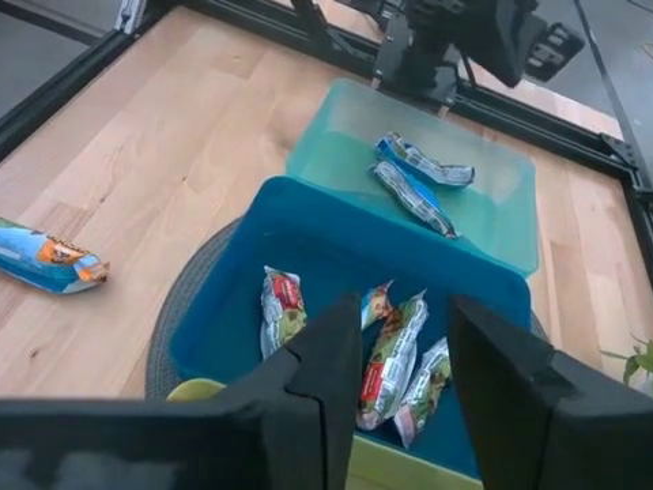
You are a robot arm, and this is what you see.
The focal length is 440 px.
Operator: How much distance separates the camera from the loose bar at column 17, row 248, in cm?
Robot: It's roughly 34 centimeters from the lens.
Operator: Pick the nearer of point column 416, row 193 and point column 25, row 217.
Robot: Point column 25, row 217 is closer.
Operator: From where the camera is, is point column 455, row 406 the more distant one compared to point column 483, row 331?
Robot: yes
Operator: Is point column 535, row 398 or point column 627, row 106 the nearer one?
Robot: I'd say point column 535, row 398.
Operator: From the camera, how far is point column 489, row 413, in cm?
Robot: Depth: 8 centimeters.
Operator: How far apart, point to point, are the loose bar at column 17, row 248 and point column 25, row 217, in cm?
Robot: Looks like 6 centimeters.
